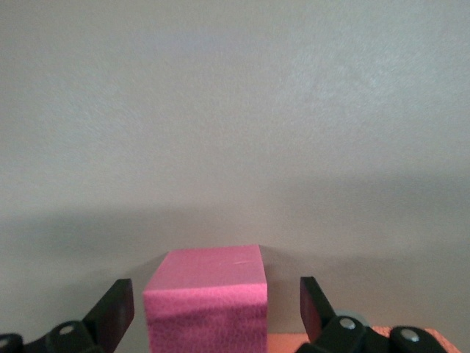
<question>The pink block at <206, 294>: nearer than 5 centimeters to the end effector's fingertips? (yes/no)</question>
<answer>yes</answer>
